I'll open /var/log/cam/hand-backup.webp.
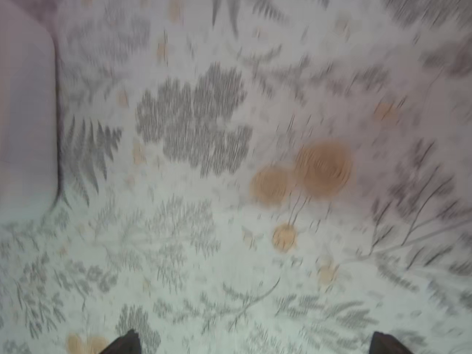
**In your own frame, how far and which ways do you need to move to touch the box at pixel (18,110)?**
I'd say 9.3 inches left, 2.5 inches up and 7.8 inches forward.

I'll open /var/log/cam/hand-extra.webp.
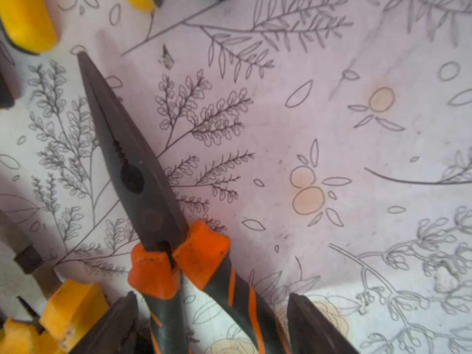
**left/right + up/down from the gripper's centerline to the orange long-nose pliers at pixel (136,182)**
About 1.1 inches left and 2.0 inches up.

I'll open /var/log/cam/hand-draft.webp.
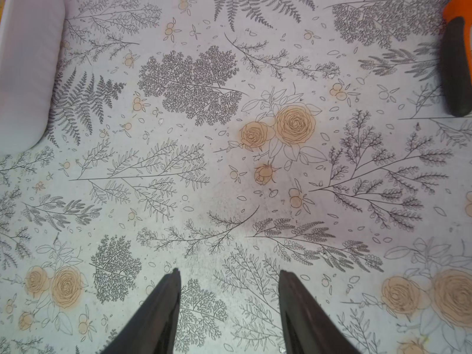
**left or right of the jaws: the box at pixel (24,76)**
Should be left.

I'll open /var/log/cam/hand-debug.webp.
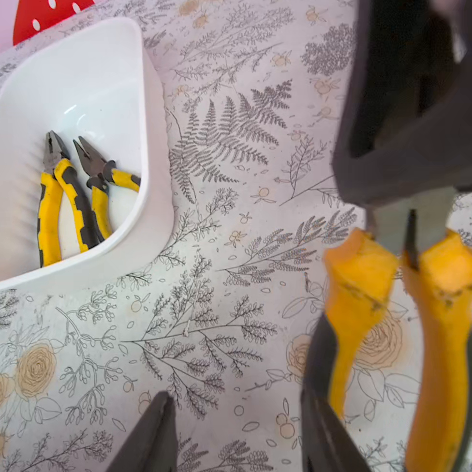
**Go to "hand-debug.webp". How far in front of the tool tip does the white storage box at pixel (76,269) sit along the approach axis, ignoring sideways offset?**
Close to 4.7 inches.

